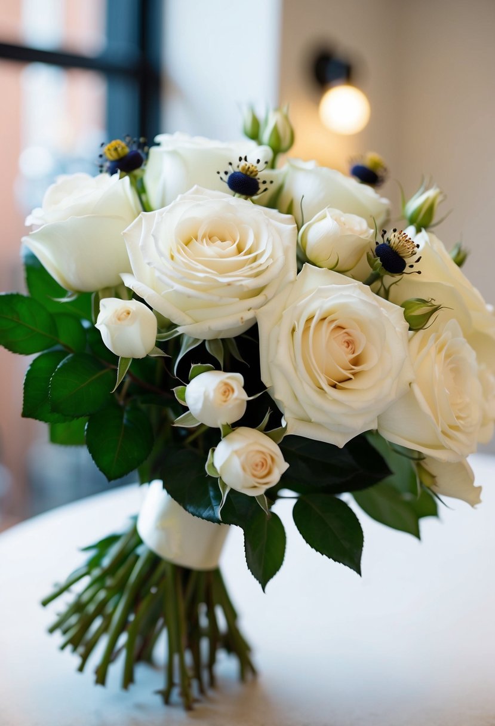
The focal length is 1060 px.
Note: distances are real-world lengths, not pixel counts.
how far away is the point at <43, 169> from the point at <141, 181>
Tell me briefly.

Close to 119.5 centimetres.

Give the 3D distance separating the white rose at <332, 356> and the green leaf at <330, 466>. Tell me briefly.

9.0 centimetres or so.

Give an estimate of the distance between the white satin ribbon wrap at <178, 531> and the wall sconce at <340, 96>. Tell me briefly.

Roughly 133.8 centimetres in a straight line.

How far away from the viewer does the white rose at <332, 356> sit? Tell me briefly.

55.2 centimetres, roughly.

